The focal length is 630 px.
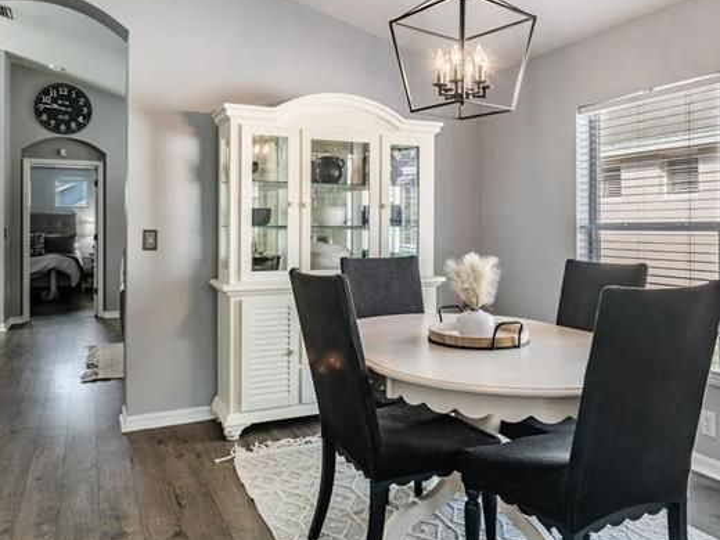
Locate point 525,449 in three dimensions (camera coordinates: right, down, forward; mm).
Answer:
(510, 540, 1967)

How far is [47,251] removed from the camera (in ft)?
31.0

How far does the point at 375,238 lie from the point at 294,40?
4.64 feet

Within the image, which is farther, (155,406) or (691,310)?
(155,406)

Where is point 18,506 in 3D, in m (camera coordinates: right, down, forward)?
(-1.47, 1.01, 2.91)

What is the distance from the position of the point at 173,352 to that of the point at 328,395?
195cm

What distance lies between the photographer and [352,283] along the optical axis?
3134 millimetres

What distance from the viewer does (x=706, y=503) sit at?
2.74 metres

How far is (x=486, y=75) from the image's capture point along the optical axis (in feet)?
6.78

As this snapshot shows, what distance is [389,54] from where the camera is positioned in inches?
170

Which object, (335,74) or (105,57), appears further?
(105,57)

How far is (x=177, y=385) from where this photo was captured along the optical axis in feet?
12.9

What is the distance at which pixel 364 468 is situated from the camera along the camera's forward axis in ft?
6.91

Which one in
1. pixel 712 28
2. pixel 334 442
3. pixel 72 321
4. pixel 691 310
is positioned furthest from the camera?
pixel 72 321

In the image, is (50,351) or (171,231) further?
(50,351)

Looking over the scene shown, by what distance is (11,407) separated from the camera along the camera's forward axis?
14.4ft

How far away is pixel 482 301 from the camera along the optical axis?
7.72ft

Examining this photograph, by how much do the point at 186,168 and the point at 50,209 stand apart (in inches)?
256

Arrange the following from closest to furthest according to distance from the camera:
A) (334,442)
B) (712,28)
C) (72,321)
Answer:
(334,442) → (712,28) → (72,321)

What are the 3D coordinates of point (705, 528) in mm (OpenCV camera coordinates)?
(1371, 1010, 2541)

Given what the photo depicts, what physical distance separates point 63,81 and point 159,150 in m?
5.44

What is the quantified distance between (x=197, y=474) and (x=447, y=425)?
58.7 inches

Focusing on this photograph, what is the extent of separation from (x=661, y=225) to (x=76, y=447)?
11.0 ft
